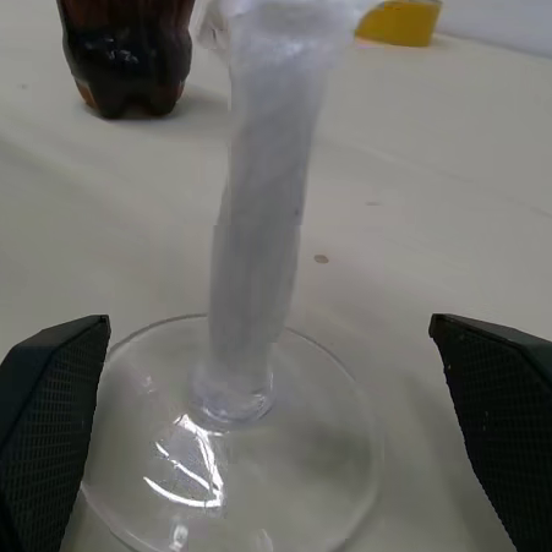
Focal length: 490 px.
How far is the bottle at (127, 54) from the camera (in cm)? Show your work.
Physical span ≈ 6.4 cm
Edges: (65, 54), (191, 54)
Apparent span = 191 − 65 = 126 px
Distance = focal length × physical span ÷ apparent span = 490 × 6.4 ÷ 126 = 24.9 cm
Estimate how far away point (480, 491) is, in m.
0.102
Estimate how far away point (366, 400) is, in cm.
12.1
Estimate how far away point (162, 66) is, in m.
0.245
